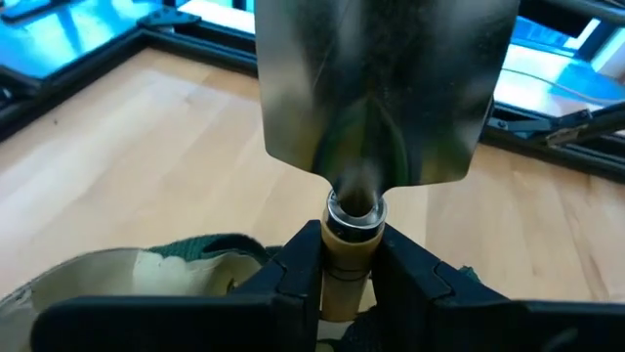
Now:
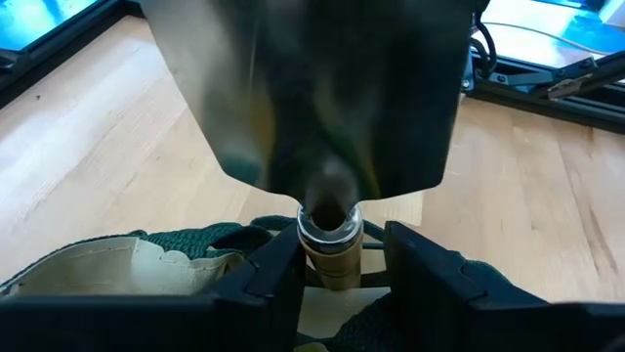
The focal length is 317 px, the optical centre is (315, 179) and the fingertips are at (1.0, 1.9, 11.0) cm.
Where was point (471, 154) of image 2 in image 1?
[472, 196]
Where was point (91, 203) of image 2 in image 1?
[98, 228]
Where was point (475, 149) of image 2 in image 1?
[476, 191]
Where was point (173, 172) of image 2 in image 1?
[182, 200]
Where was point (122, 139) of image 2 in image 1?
[134, 165]
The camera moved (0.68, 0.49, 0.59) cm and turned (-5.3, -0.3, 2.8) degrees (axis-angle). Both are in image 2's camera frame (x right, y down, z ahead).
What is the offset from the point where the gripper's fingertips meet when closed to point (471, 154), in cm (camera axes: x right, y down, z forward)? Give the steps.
Match in image 1: (472, 196)
Lens distortion: small
Corrected for the turn = (472, 196) rotated by (5.3, 0.3, -2.8) degrees = (474, 159)
Parallax in y = 159 - 154 = 5 px, too small to triangulate
Estimated depth ≈ 31.1 cm
Right of the camera = (x - centre x) * depth / focal length = (471 - 315) * 31.1 / 317 = 15.3 cm
Down from the camera = (y - centre y) * depth / focal length = (154 - 179) * 31.1 / 317 = -2.5 cm
From the fingertips = (right, down, depth) - fingertips = (15.3, -2.5, 31.1) - (1.0, 1.9, 11.0) = (14.3, -4.4, 20.1) cm
Between the fingers? no
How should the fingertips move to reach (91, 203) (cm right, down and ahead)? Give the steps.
Match in image 1: (98, 228)
Lens distortion: small
Corrected for the turn = (98, 228) rotated by (5.3, 0.3, -2.8) degrees = (105, 209)
Parallax in x = 105 - 91 = 14 px
Pixels from centre = 105 - 315 = -210 px
Depth = (focal length * move right - pixels from centre * move ahead) / parallax = (317 * 0.68 - (-210) * 0.59) / 14 = (215.56 - (-123.9)) / 14 = 339.46 / 14 = 24.2 cm
Right of the camera ≈ -17.3 cm
Down from the camera ≈ 1.9 cm
From the fingertips = (right, down, depth) - fingertips = (-17.3, 1.9, 24.2) - (1.0, 1.9, 11.0) = (-18.3, 0.0, 13.2) cm
Between the fingers? no
